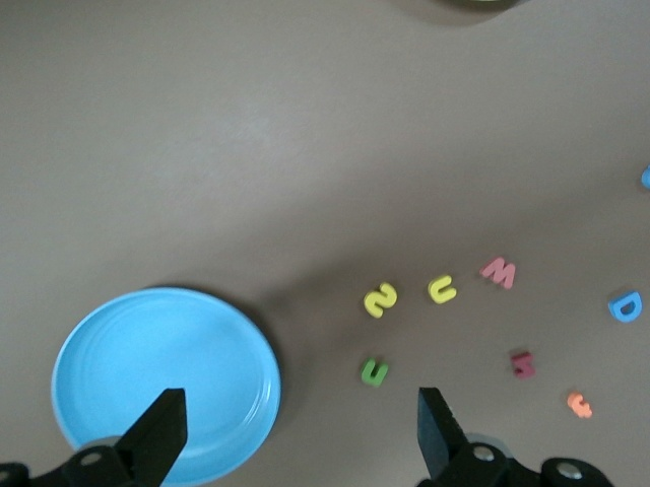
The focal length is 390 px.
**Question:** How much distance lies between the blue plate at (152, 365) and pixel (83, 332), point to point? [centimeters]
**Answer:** Somewhere around 6.6 centimeters.

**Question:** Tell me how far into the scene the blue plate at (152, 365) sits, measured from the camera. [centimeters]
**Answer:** 36.6 centimeters from the camera.

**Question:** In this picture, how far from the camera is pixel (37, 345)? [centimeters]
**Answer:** I'd say 35.9 centimeters.

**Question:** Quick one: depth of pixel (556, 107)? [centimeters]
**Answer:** 37.2 centimeters from the camera.

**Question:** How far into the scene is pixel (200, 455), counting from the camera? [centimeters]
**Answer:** It's 38.2 centimeters away.

